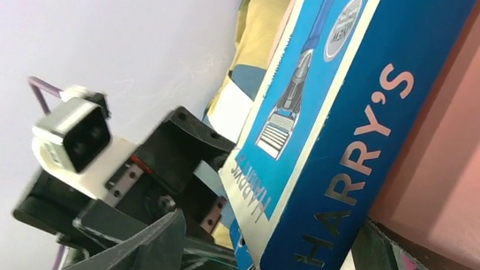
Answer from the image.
How far does the hand need to go straight ahead to be even with the blue box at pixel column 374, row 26?
18 mm
left or right of the gripper, the blue box?
right
